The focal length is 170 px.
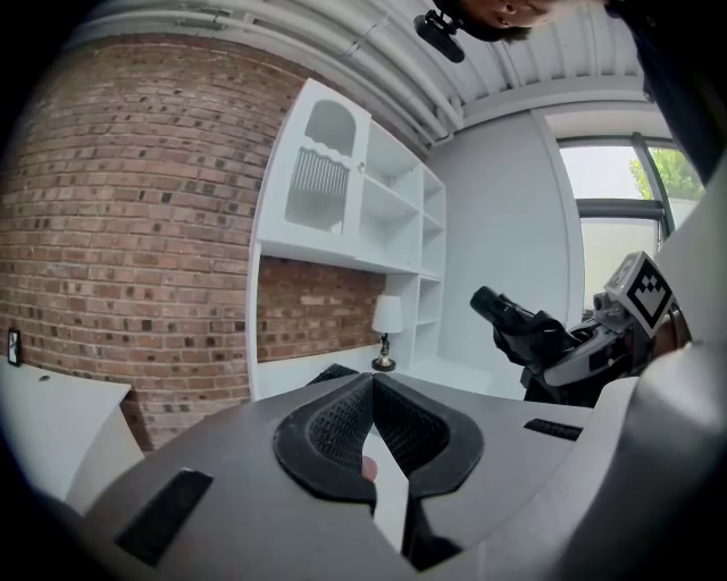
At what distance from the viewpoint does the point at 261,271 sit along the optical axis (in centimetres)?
63.7

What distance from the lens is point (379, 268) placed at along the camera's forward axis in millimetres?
772

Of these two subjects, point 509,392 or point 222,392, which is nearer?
point 222,392

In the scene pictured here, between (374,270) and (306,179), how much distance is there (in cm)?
54.9

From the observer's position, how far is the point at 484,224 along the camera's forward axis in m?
1.057

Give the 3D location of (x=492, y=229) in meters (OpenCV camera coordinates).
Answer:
(0.876, -0.416, 1.018)

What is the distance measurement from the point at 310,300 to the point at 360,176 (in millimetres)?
567

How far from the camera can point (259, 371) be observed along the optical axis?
56.9 cm

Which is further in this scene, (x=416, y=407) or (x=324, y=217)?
(x=324, y=217)

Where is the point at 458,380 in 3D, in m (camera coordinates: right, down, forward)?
(0.449, 0.455, 0.734)

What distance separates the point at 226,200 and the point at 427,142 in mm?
1842

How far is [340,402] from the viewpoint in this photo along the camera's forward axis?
0.075 metres

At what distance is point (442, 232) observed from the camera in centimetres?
101.7

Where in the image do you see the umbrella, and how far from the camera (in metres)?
[525,329], 0.146 metres

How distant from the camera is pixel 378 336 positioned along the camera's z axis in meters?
1.102

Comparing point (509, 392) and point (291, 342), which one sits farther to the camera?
point (509, 392)

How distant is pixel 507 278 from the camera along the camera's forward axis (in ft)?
3.102

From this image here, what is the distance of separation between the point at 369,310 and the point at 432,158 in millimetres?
1566
